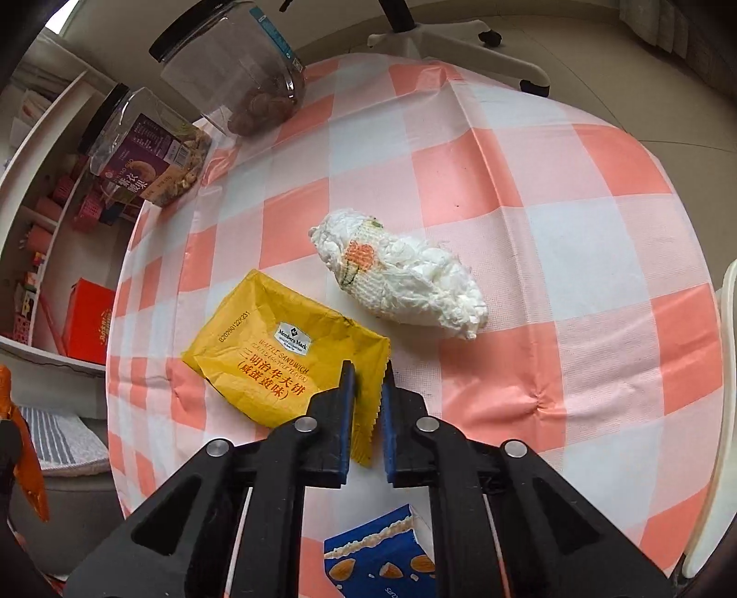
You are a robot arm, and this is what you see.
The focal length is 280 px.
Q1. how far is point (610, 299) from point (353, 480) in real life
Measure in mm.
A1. 147mm

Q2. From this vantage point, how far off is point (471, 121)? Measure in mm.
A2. 137mm

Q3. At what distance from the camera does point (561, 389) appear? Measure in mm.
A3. 94mm

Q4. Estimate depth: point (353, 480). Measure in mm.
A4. 118mm

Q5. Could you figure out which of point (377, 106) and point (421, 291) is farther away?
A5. point (377, 106)

